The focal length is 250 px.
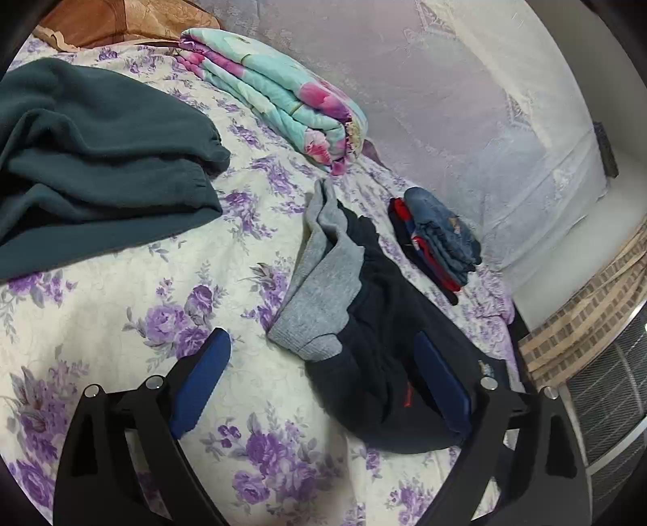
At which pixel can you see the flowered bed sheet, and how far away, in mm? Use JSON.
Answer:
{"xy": [121, 304], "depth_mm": 81}

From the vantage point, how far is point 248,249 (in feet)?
0.525

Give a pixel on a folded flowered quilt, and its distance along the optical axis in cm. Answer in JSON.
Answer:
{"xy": [275, 96], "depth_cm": 33.8}

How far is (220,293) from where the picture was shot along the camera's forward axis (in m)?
0.122

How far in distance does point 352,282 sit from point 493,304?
37.04 inches

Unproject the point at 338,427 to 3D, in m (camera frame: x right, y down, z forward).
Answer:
(0.010, 0.091, 0.120)

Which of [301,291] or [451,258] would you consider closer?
[301,291]

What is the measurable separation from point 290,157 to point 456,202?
68.4cm

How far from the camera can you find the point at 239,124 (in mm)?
274

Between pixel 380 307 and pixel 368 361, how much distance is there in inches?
2.11

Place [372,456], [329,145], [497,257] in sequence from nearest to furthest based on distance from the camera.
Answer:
1. [372,456]
2. [329,145]
3. [497,257]

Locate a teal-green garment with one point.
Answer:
(89,161)

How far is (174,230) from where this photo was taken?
4.85 inches

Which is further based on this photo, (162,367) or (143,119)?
(143,119)

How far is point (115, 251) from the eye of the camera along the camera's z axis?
0.295 ft

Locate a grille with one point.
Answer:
(607,404)

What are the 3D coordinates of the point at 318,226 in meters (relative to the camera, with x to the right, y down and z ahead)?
(-0.003, -0.032, 0.204)

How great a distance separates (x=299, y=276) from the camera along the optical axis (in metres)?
0.167

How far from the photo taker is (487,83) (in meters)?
0.528

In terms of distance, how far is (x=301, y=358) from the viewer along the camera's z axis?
13.2cm

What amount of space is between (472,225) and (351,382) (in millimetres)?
885
